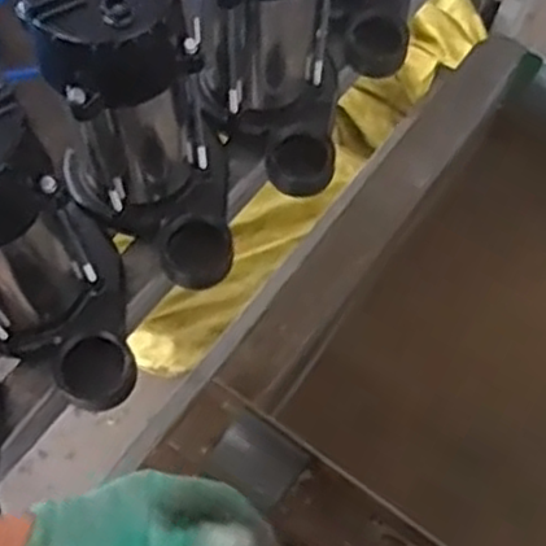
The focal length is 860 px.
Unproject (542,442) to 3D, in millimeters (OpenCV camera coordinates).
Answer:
(263, 166, 828)

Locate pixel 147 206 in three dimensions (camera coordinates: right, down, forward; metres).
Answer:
(-0.094, -0.050, 0.661)

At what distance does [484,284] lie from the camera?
0.86m

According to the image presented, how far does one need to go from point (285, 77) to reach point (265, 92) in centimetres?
2.1

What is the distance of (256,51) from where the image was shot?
653mm

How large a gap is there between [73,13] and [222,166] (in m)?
0.21

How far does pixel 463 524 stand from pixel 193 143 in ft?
1.46

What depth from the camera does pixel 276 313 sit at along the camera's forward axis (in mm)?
672

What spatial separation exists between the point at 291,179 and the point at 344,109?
80.9cm

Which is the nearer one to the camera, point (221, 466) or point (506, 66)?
point (221, 466)

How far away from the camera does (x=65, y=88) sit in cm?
51.3

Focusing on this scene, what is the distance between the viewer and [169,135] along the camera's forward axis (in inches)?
25.87

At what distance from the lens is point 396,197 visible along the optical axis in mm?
730

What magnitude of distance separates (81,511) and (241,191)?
0.32 meters

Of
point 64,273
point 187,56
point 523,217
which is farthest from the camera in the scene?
point 523,217

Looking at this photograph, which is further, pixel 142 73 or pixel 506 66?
pixel 506 66

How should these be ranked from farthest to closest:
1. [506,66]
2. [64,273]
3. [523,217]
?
[523,217] > [506,66] > [64,273]

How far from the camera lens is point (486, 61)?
0.77 m

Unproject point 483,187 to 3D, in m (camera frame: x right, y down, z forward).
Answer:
(0.213, -0.087, 0.865)

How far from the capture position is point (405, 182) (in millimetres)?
733

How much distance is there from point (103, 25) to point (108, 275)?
0.21 meters

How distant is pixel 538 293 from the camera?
0.86 meters

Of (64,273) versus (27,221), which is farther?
(64,273)
